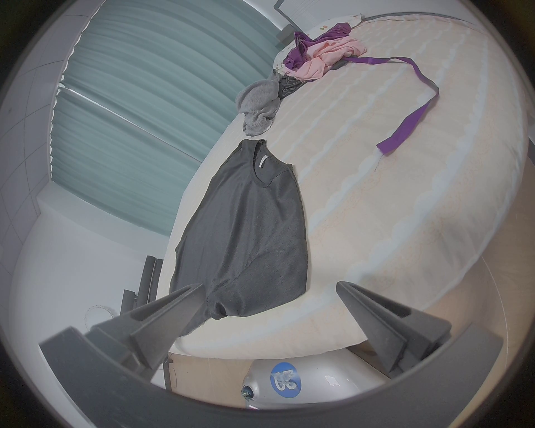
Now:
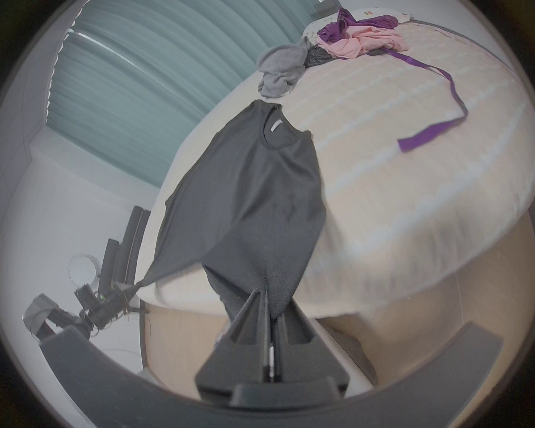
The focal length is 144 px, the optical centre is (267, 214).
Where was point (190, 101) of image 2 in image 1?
[186, 150]
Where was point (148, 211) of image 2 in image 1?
[161, 260]
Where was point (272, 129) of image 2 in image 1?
[260, 166]
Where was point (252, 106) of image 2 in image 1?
[240, 146]
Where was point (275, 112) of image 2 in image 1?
[260, 148]
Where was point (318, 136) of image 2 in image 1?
[301, 164]
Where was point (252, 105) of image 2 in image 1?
[240, 145]
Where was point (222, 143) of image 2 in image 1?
[219, 187]
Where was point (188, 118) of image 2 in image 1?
[186, 165]
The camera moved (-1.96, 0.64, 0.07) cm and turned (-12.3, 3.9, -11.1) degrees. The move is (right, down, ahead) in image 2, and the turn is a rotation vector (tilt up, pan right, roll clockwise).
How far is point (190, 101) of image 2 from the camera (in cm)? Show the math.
In image 1: (186, 150)
Lens distortion: too large to triangulate
Depth ≈ 118.9 cm
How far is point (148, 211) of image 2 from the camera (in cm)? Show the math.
In image 1: (161, 260)
Lens distortion: too large to triangulate
Depth ≈ 196.9 cm
